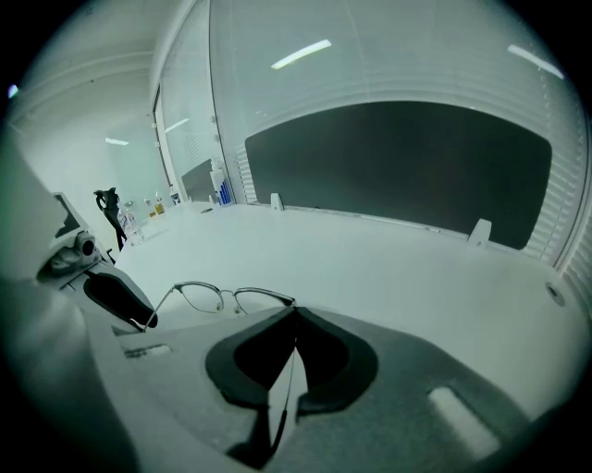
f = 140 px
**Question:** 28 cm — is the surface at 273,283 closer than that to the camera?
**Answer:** Yes.

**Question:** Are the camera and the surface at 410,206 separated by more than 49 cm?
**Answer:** No.

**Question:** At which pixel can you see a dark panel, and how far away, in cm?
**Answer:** 397,166, 21.8 cm

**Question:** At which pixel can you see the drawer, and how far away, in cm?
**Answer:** Drawer not found.

